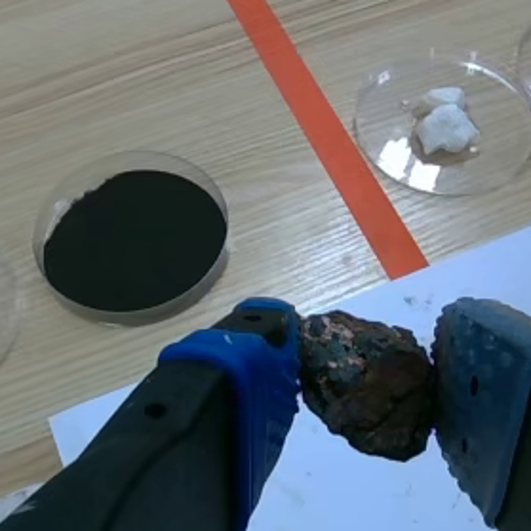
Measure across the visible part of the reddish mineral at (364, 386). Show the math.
Actual size ≈ 2.6 cm
Edge pixels: (354, 447), (375, 321)
Size in pixels = √((375 − 354)² + (447 − 321)²) = 128 px
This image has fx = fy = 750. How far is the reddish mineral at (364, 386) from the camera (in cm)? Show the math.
Depth = focal length × actual size / size in pixels = 750 × 2.6 / 128 = 15.2 cm
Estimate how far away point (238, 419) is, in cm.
12.1
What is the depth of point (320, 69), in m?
0.394
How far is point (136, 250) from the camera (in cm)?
33.8
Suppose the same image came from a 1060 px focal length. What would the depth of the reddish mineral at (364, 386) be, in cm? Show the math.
Depth = focal length × actual size / size in pixels = 1060 × 2.6 / 128 = 21.5 cm
